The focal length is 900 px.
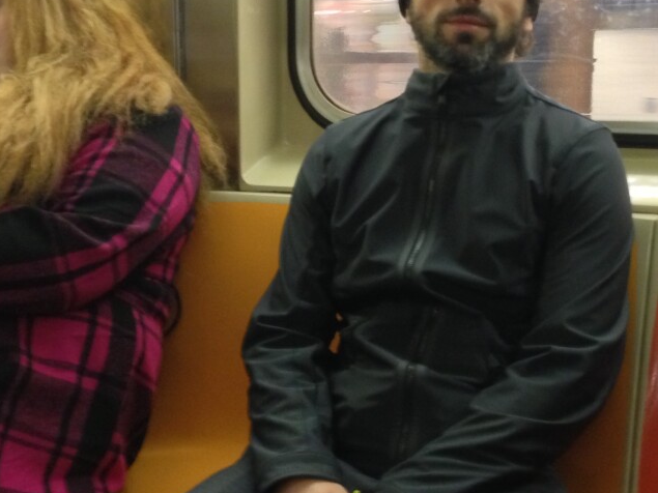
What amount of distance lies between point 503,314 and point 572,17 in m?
1.03

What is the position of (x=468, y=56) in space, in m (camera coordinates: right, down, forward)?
(0.27, -0.37, 1.73)

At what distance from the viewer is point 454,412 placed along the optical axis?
1.60 m

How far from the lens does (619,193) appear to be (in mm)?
1650

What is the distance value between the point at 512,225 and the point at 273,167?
3.92 feet

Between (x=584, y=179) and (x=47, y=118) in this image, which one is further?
(x=47, y=118)

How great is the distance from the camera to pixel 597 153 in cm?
168

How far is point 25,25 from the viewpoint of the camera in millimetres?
2256

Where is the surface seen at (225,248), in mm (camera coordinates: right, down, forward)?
(-264, 3, 2358)

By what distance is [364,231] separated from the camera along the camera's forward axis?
180 cm

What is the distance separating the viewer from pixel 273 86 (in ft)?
9.05

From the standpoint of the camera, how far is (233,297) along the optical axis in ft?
7.62

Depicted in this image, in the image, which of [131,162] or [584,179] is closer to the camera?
[584,179]

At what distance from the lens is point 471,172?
171 cm

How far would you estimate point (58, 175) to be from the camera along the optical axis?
200 centimetres

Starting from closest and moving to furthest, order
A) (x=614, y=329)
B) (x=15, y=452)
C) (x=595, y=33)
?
(x=614, y=329) < (x=15, y=452) < (x=595, y=33)

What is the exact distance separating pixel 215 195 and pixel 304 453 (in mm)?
1012

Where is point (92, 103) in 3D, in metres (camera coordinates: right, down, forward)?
(-0.53, -0.33, 2.11)

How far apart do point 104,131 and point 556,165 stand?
3.37ft

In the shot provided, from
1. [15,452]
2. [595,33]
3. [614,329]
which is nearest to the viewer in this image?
[614,329]

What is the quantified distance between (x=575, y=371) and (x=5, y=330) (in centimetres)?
118

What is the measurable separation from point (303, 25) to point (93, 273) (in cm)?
114

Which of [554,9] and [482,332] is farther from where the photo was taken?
[554,9]
